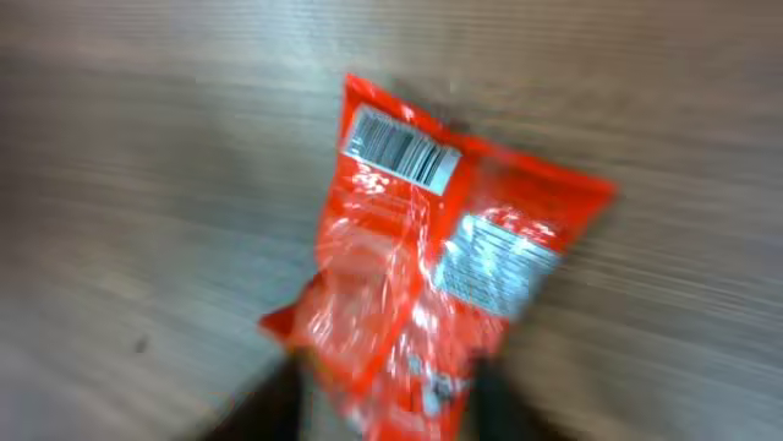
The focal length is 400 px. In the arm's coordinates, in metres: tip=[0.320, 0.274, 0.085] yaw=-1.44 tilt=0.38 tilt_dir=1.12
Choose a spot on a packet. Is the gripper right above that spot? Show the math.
Packet: pixel (455, 218)
Going straight down, the gripper lands at: (439, 277)
Gap right in the picture ~ 0.006 m
Gap up in the picture ~ 0.023 m
Picture right, in the arm's axes = (cos(yaw), sin(yaw)) = (cos(-1.44), sin(-1.44)) = (0.130, -0.991)
Picture up, in the arm's axes = (-sin(yaw), cos(yaw)) = (0.991, 0.130)
Move = gap right * picture right + gap up * picture up = 0.006 * (0.130, -0.991) + 0.023 * (0.991, 0.130) = (0.024, -0.003) m
Target = tip + move = (0.320, 0.274) + (0.024, -0.003) = (0.344, 0.271) m
Length of the move = sqrt(0.024**2 + (-0.003)**2) = 0.024 m
Lined up (within 0.02 m)? 0.024 >= 0.02, so no
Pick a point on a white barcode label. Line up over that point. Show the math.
White barcode label: pixel (387, 145)
Going straight down, the gripper lands at: (439, 277)
Gap right in the picture ~ -0.021 m
Gap up in the picture ~ 0.049 m
Picture right, in the arm's axes = (cos(yaw), sin(yaw)) = (cos(-1.44), sin(-1.44)) = (0.130, -0.991)
Picture up, in the arm's axes = (-sin(yaw), cos(yaw)) = (0.991, 0.130)
Move = gap right * picture right + gap up * picture up = -0.021 * (0.130, -0.991) + 0.049 * (0.991, 0.130) = (0.046, 0.027) m
Target = tip + move = (0.320, 0.274) + (0.046, 0.027) = (0.366, 0.301) m
Length of the move = sqrt(0.046**2 + 0.027**2) = 0.053 m
Lined up to begin with (within 0.02 m)? 0.053 >= 0.02, so no
